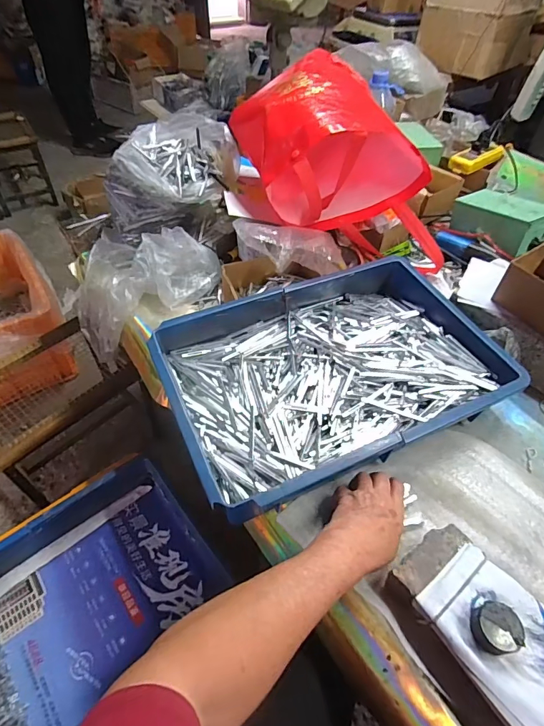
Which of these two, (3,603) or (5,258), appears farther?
(5,258)

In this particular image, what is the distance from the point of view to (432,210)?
88.9 cm

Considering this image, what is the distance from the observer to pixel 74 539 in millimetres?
701

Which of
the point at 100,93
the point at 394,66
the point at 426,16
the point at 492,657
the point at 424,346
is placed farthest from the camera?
the point at 100,93

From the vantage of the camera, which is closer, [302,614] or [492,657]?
[302,614]

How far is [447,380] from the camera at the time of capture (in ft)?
1.808

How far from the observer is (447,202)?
870mm

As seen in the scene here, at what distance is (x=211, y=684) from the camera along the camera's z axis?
0.859ft

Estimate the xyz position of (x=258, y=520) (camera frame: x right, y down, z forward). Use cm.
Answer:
(-1.7, 18.8, 49.4)

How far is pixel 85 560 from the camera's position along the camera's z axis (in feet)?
2.202

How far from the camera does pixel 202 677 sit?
0.261 meters

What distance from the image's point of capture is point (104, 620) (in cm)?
61.8

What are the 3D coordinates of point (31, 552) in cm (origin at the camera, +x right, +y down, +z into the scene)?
(-37.7, 29.6, 64.7)

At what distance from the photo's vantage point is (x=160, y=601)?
640mm

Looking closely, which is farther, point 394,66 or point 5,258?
point 5,258

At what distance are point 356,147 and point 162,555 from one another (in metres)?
0.703

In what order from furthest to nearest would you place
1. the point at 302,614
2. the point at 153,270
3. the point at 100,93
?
the point at 100,93, the point at 153,270, the point at 302,614

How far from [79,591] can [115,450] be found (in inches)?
18.33

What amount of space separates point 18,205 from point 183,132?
1.344 metres

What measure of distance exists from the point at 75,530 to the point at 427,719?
1.898 ft

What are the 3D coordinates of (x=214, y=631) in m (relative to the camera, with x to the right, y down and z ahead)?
(-0.040, 0.186, 0.286)

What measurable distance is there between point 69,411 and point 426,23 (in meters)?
1.407

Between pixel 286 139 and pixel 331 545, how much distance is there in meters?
0.546
